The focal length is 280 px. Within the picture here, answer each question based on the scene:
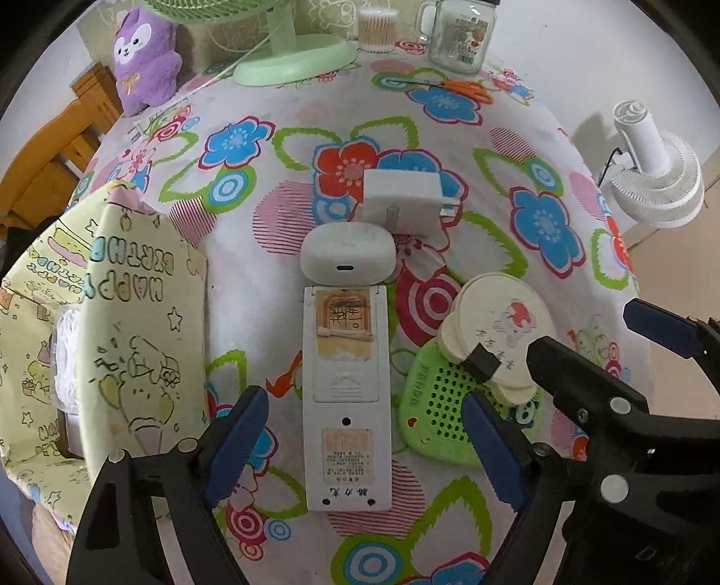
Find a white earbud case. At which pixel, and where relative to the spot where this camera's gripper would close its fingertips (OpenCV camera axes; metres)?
(346, 258), offset (-0.008, -0.062, 0.005)

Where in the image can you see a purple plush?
(144, 59)

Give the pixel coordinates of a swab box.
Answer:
(376,29)

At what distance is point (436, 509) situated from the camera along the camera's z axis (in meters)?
0.129

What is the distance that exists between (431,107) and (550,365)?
0.270 meters

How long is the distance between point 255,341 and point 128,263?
88mm

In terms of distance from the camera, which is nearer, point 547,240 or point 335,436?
point 335,436

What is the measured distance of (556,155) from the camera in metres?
0.211

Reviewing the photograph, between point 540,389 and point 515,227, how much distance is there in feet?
0.394

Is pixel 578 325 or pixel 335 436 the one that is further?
pixel 578 325

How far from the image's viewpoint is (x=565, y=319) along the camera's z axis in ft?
0.530

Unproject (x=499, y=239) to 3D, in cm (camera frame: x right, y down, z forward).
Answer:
(9.8, -5.4, 17.6)

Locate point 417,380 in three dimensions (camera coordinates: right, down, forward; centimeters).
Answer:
(3.0, 3.6, 14.4)

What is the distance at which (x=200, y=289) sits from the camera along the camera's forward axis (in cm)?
15.3

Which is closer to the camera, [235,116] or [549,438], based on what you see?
[549,438]

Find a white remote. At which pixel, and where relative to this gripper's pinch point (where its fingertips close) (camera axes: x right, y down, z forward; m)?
(344, 396), offset (-0.009, 0.005, 0.000)

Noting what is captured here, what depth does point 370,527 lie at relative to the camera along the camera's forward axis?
0.127 metres

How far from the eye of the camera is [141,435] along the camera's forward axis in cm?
7.5

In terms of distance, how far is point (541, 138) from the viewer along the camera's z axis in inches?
8.57

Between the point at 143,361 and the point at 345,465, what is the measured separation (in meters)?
0.105

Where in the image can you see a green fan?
[293,49]

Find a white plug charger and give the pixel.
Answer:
[405,198]

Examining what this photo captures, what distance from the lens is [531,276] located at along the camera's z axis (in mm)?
169
